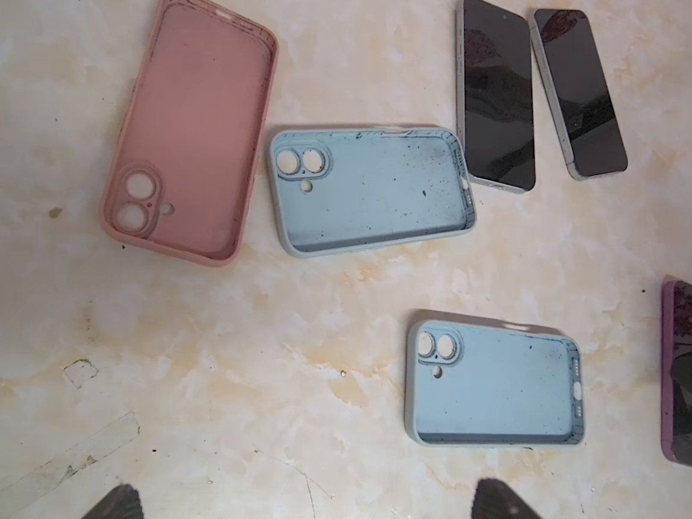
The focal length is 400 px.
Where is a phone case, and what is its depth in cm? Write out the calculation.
Pixel: (176, 198)
Endpoints: (128, 109), (258, 145)
Size in the image = sqrt((258 - 128)^2 + (145 - 109)^2) = 135 px
Physical size ≈ 7.5 cm
Depth = focal length * physical size / size in the image = 400 * 7.5 / 135 = 22.2 cm
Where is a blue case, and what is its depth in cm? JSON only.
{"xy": [501, 393], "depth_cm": 28.5}
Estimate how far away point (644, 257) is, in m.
0.364
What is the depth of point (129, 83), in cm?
23.2
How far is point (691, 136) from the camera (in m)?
0.423
